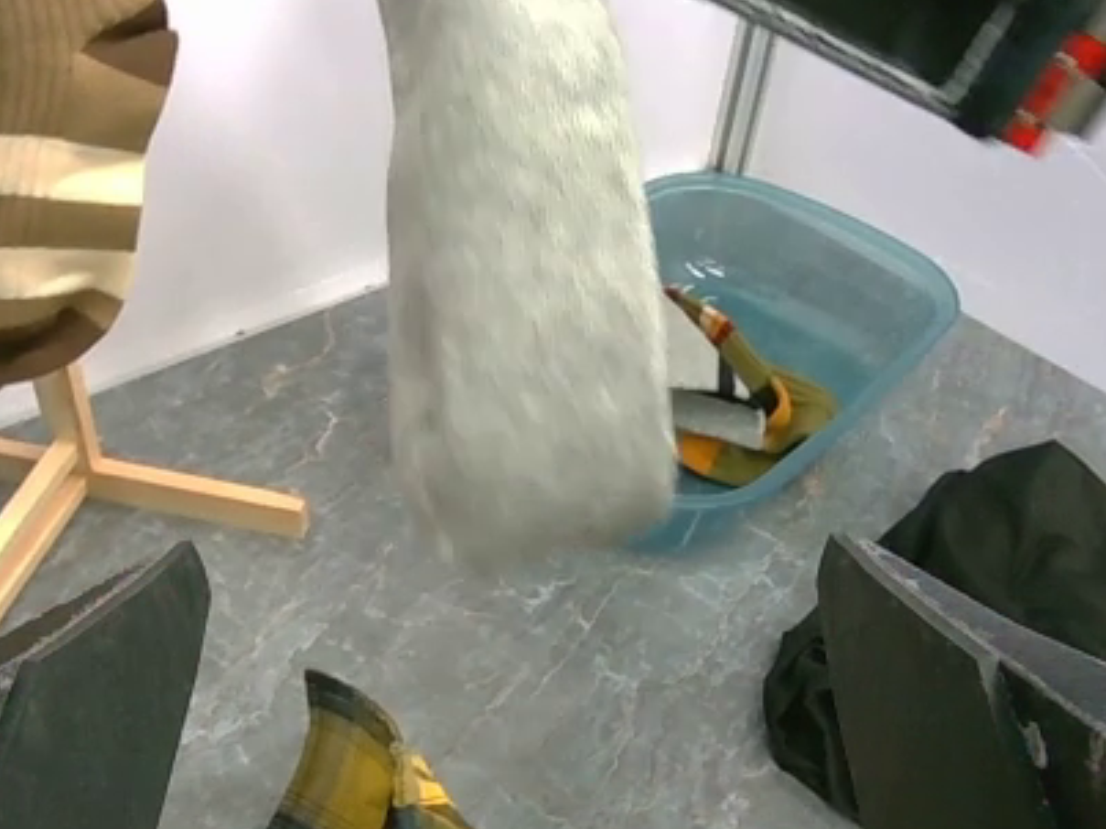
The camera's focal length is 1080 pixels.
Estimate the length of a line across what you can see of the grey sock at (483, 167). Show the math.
Physical size ≈ 4.1 cm
Edges: (391, 171), (640, 162)
Size in the image = sqrt((640 - 391)^2 + (171 - 162)^2) = 249 px
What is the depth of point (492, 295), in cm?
16.1
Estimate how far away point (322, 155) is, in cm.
74.2
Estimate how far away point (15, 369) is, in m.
0.406
